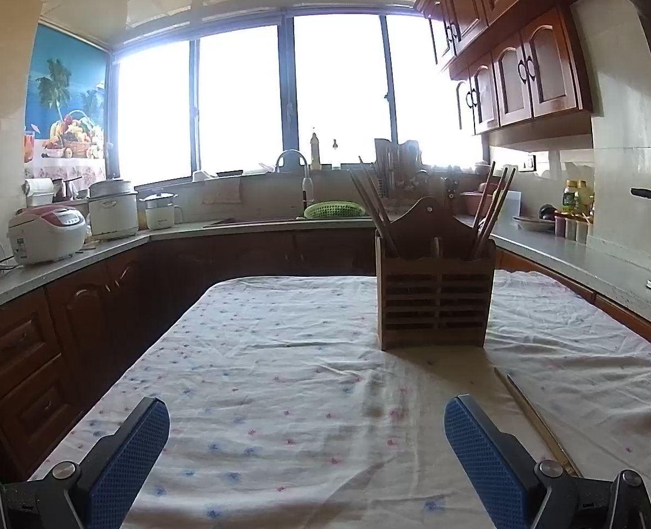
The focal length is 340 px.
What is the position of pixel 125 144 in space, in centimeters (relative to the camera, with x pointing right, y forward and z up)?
(-144.6, 206.7, 93.1)

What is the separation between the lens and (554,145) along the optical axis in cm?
141.2

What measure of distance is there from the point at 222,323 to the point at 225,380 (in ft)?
0.579

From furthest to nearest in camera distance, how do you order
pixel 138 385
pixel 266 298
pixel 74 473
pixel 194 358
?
pixel 266 298, pixel 194 358, pixel 138 385, pixel 74 473

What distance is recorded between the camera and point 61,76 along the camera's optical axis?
4.257 feet

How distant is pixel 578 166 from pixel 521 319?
1.306m

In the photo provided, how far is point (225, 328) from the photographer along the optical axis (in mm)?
503

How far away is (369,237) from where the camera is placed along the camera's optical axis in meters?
1.540

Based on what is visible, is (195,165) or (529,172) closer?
(529,172)

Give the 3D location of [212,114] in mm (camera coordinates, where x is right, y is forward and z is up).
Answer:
(-760, 2088, 1062)

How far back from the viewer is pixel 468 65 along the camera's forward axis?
5.377 feet

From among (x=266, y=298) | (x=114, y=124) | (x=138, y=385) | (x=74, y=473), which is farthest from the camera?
(x=114, y=124)

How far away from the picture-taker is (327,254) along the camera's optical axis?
155.7cm

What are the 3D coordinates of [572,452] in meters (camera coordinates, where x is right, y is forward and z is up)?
(0.221, 0.202, -0.154)

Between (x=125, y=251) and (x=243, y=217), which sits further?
(x=243, y=217)

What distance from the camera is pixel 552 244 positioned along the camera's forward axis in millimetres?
912

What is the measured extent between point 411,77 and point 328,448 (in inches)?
95.80

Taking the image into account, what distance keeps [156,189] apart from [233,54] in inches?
43.34

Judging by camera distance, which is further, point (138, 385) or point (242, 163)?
point (242, 163)

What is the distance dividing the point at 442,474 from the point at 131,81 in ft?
9.116

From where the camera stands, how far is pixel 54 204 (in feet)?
4.116

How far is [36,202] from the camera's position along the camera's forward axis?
1.169m

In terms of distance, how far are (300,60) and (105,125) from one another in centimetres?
143.5
